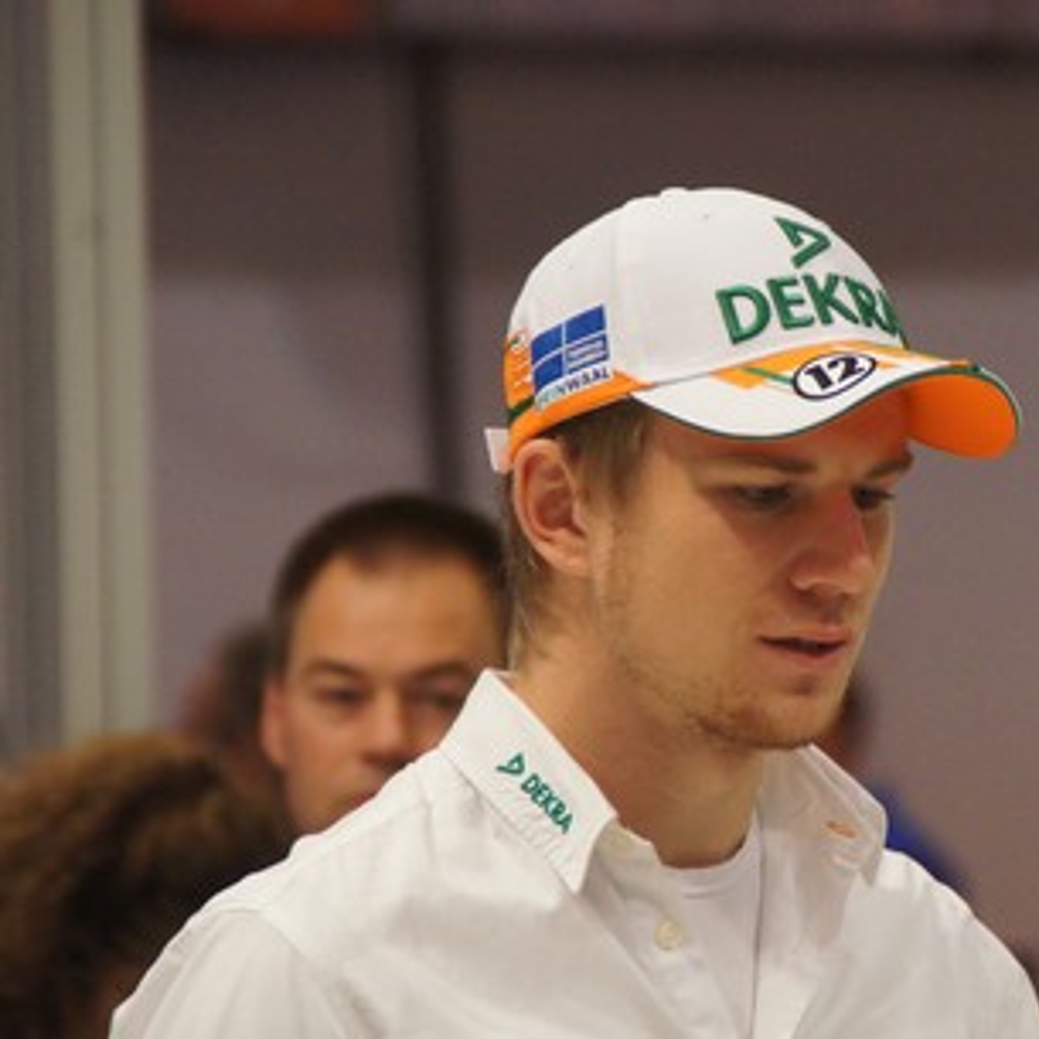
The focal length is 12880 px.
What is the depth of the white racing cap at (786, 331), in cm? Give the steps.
Edge pixels: (486, 430), (1021, 417)
Actual span ≈ 25.3 cm
Apparent span = √((1021 − 486)² + (430 − 417)²) = 535 px
Distance = focal length × actual span / apparent span = 12880 × 25.3 / 535 = 609.1 cm
